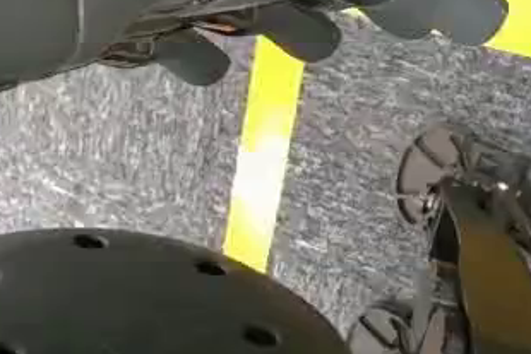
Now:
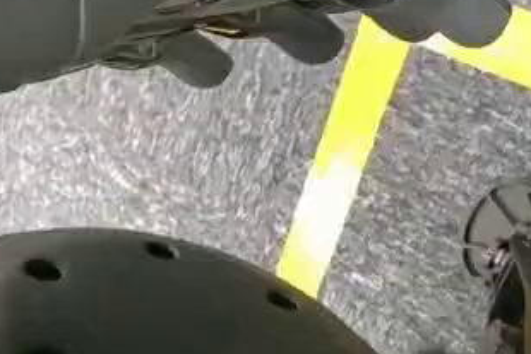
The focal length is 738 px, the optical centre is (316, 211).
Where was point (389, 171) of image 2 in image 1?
[316, 136]
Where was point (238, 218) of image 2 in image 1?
[177, 205]
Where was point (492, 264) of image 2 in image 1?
[425, 208]
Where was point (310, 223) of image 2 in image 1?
[247, 198]
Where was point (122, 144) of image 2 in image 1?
[49, 151]
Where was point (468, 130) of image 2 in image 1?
[385, 84]
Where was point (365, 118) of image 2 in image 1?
[285, 88]
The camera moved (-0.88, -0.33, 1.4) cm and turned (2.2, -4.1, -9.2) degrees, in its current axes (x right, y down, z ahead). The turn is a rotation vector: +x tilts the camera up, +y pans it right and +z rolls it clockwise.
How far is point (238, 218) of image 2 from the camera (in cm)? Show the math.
Match in image 1: (177, 205)
Lens distortion: small
Corrected for the turn = (177, 205) rotated by (-2.2, 4.1, 9.2) degrees = (231, 215)
Parallax in x = 231 - 238 = -7 px, too small to triangulate
Depth by eye: about 84.7 cm
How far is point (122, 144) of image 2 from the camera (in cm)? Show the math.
Match in image 1: (49, 151)
Lens distortion: small
Corrected for the turn = (49, 151) rotated by (-2.2, 4.1, 9.2) degrees = (118, 144)
Parallax in x = 118 - 122 = -4 px, too small to triangulate
Depth by eye: about 95.6 cm
